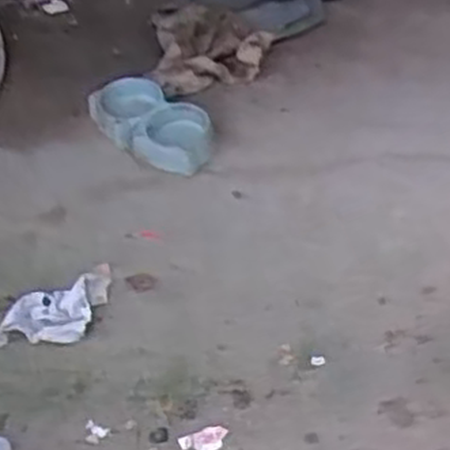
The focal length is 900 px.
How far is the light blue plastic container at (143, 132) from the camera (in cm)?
176.7
